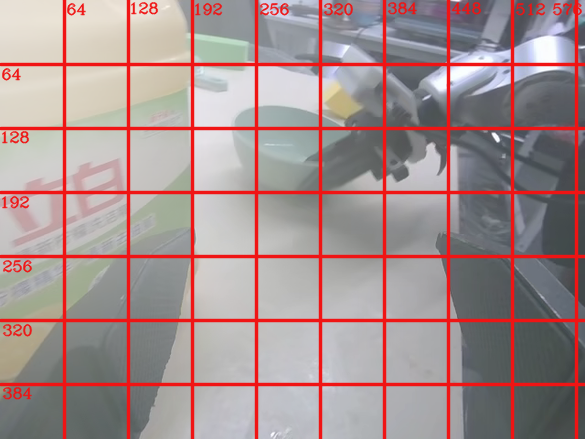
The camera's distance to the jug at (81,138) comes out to 12.0 cm.
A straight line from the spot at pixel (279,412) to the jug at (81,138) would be 16.4 cm long.
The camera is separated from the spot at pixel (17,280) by 12.6 cm.
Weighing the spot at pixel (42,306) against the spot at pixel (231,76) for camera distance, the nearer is the spot at pixel (42,306).
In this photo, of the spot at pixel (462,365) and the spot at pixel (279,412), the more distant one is the spot at pixel (462,365).
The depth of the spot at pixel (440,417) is 20.0 cm.
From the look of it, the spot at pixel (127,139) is 13.3 cm from the camera.
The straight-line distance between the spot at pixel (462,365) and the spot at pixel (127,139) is 23.1 cm.
